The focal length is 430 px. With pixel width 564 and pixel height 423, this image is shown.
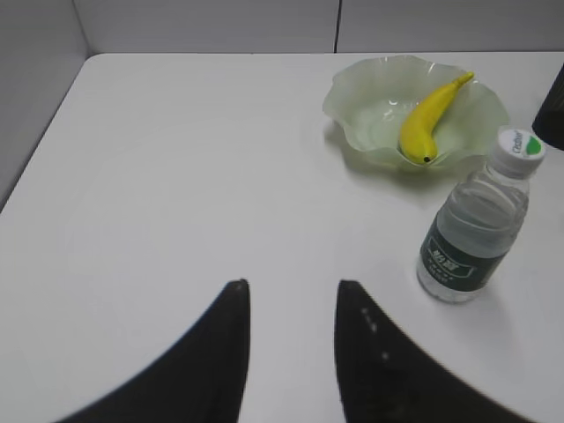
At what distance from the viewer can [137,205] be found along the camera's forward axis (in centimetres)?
47.0

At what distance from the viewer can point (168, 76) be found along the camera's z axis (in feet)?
2.14

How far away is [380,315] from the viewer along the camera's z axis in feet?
0.32

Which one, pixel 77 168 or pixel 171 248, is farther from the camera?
pixel 77 168

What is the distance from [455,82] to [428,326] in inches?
12.76

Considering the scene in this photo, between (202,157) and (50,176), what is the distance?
0.17 m

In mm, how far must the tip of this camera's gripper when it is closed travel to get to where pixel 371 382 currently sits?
43

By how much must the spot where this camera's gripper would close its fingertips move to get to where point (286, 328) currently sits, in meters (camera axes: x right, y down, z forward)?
(0.001, 0.079, 0.255)

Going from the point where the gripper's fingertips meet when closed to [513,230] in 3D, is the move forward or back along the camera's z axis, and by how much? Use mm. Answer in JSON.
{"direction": "forward", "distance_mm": 201}

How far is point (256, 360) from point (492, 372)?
7.51 inches

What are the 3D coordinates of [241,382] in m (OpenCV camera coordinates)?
(-0.010, 0.046, 0.106)

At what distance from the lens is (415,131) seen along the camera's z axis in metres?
0.48

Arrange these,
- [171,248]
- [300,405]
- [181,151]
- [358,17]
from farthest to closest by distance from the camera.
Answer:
[358,17]
[181,151]
[171,248]
[300,405]

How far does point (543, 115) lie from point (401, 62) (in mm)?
191

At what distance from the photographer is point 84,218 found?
1.496 ft

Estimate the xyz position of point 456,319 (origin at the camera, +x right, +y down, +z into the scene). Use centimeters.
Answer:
(15.4, 10.9, 38.4)

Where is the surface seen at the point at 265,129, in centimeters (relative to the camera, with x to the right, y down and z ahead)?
(-2.2, -8.6, 56.6)

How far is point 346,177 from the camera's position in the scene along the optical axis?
50.6 cm

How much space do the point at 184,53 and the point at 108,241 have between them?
15.03 inches

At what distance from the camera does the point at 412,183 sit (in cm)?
50.1

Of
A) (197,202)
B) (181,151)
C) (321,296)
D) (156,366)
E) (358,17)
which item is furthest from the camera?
(358,17)

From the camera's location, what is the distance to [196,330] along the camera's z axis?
9.0 centimetres

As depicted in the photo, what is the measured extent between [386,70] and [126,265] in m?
0.41

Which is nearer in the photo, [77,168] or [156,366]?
[156,366]

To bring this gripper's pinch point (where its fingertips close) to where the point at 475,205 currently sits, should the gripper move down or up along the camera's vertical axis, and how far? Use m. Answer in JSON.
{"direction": "up", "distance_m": 0.028}

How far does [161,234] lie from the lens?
44.3 cm

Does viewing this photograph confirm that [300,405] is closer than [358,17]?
Yes
